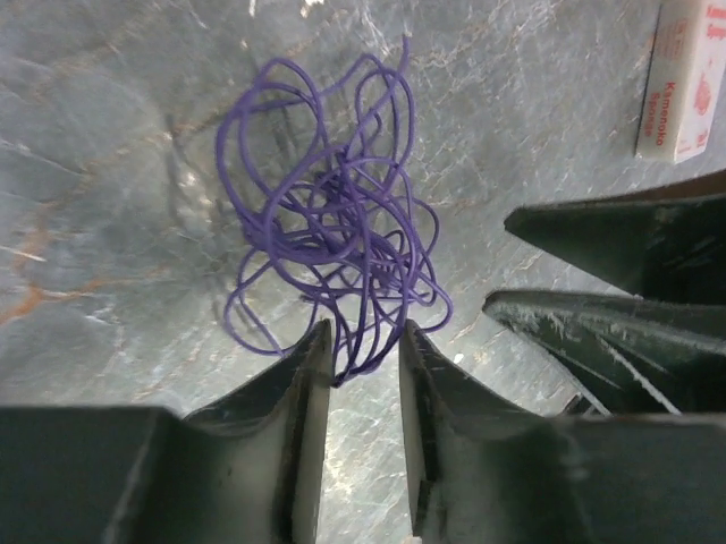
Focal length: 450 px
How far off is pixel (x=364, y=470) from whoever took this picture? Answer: 10 in.
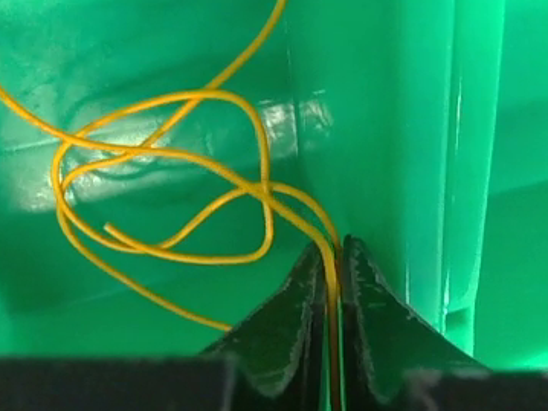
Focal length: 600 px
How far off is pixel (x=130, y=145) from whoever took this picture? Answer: 7 in.
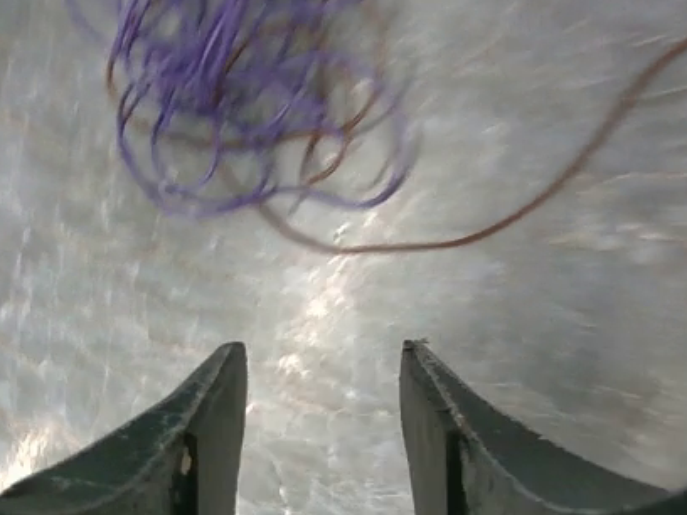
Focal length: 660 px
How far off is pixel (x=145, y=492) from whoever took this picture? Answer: 3 in.
